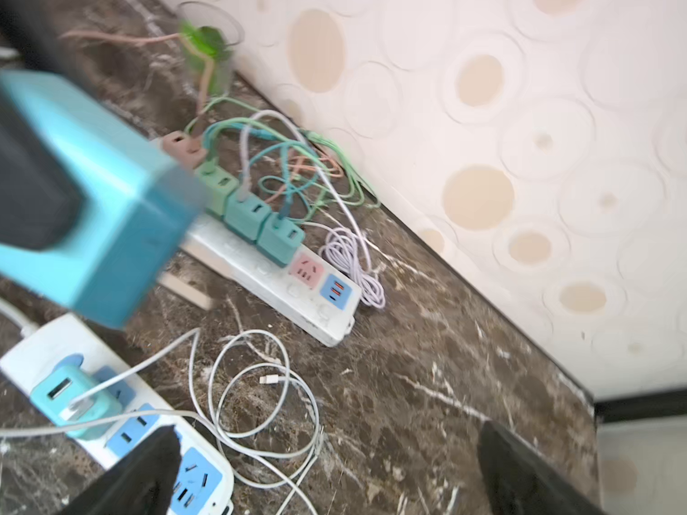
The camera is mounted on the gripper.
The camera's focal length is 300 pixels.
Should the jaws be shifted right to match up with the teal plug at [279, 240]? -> No
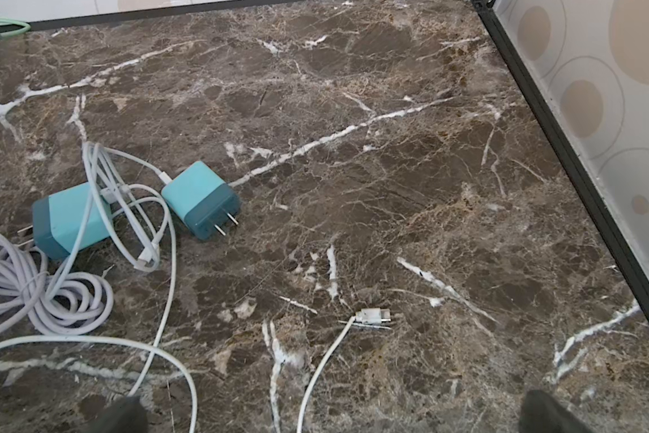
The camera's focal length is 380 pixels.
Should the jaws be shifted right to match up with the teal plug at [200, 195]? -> No
